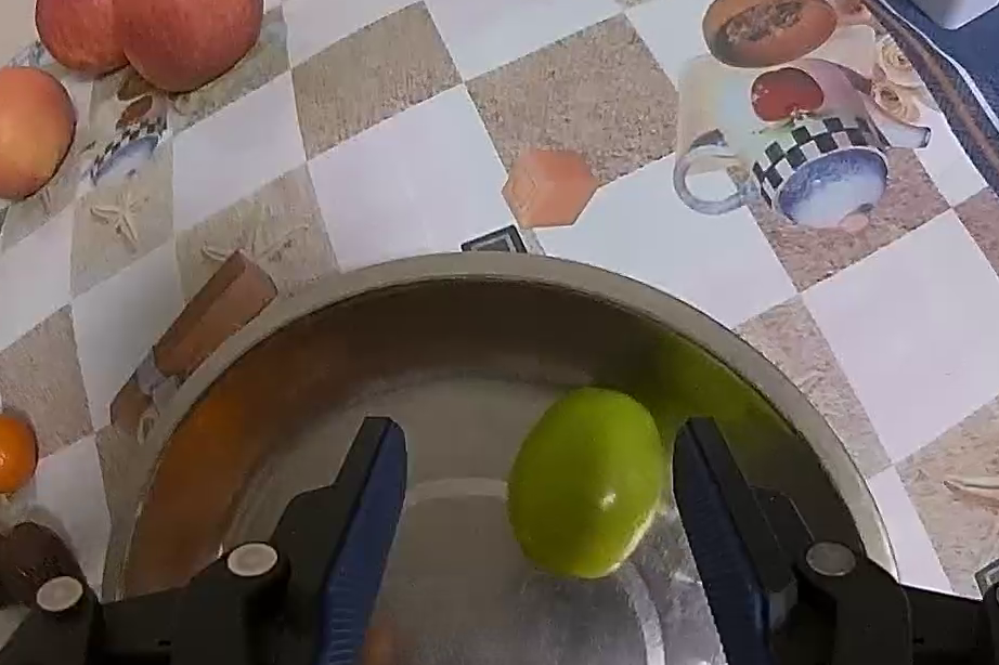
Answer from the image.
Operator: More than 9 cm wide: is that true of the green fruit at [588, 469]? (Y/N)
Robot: N
